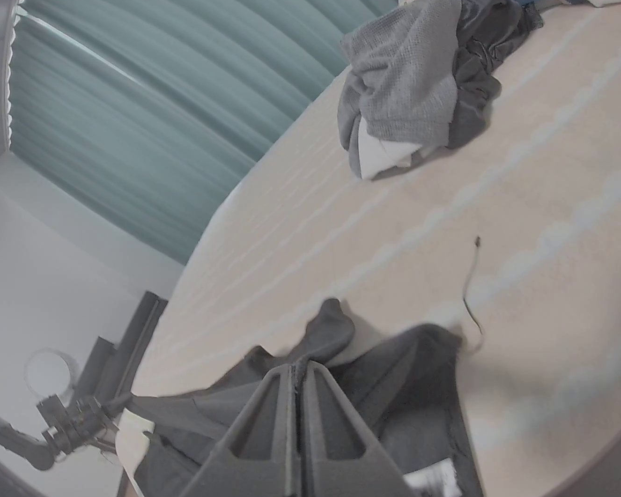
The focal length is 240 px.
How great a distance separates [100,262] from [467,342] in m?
2.828

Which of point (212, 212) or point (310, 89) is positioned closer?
point (310, 89)

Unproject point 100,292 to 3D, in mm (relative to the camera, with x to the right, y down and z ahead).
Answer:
(-2104, 458, 1913)

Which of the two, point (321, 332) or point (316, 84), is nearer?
point (321, 332)

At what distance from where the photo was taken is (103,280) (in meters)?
1.968

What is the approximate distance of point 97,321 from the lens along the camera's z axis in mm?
1799

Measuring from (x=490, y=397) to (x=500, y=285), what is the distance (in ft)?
0.211

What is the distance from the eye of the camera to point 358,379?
0.147 metres

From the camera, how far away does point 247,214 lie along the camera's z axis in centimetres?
73.8

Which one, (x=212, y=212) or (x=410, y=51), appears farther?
(x=212, y=212)

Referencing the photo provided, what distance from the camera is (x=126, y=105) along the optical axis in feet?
4.152

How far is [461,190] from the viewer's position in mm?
183

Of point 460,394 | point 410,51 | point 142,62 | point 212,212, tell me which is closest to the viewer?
point 460,394

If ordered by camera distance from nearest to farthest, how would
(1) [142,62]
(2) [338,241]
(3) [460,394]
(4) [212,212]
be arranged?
1. (3) [460,394]
2. (2) [338,241]
3. (1) [142,62]
4. (4) [212,212]

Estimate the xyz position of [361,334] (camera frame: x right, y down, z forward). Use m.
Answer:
(0.041, 0.069, 0.189)

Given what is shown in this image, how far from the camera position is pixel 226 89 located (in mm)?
1254

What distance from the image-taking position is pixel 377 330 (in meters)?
0.180

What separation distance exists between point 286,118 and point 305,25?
55.9 cm

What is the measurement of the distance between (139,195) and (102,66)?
1125 mm

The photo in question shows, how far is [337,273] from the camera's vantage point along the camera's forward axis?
25.4 centimetres

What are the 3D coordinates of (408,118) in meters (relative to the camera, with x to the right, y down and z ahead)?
(0.088, -0.114, 0.192)

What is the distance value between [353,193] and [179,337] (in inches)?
24.67

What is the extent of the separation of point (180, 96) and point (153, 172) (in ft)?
2.311
